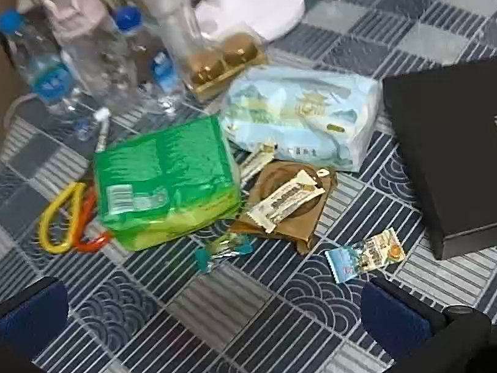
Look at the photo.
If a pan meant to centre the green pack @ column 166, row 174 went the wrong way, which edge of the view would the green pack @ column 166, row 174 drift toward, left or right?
Left
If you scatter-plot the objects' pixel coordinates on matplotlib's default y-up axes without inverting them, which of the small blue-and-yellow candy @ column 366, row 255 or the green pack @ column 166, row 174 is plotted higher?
The small blue-and-yellow candy
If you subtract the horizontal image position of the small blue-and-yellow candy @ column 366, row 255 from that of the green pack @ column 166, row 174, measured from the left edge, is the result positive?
No
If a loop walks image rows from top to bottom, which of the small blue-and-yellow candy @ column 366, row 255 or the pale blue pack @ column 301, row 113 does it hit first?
The pale blue pack
